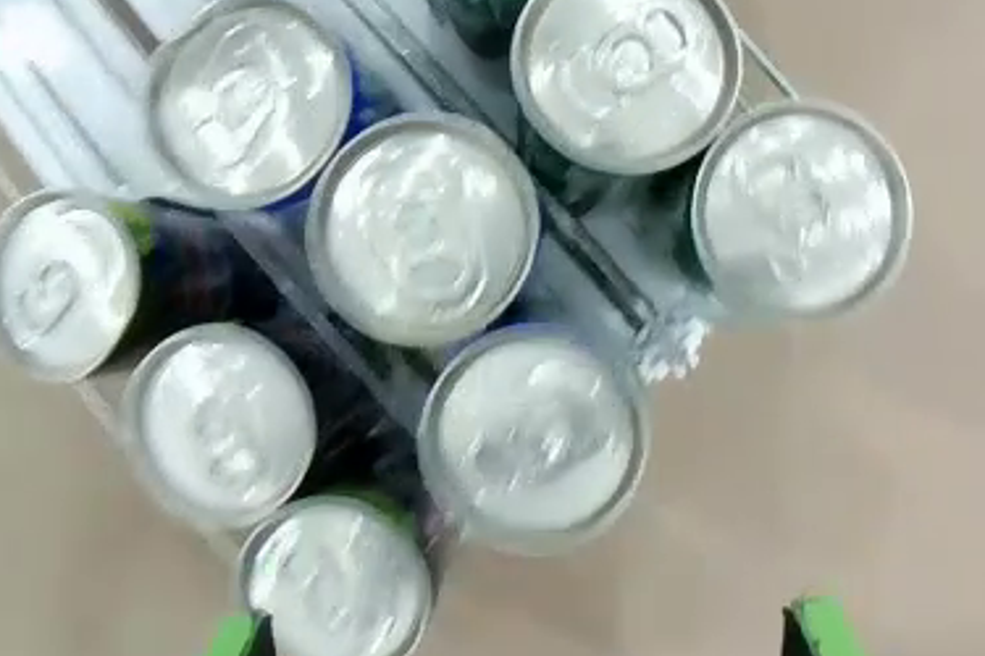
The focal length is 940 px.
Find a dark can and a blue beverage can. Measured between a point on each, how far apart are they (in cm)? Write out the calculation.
Dark can: at (87, 276), depth: about 23.1 cm
Blue beverage can: at (256, 93), depth: about 21.2 cm
Difference across the image: about 6.7 cm
Depth difference = 23.1 - 21.2 = 1.9 cm
Distance = sqrt(difference across the image^2 + depth difference^2) = sqrt(6.7^2 + 1.9^2) = 7.0 cm
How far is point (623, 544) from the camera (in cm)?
36.0
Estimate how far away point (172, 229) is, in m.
0.26
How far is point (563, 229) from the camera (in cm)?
34.3
